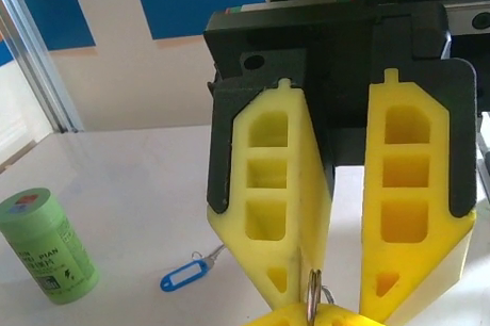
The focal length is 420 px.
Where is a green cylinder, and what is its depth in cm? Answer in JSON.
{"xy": [33, 224], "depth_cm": 35.8}
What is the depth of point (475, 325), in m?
0.328
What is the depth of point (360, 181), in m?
0.508
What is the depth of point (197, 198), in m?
0.525
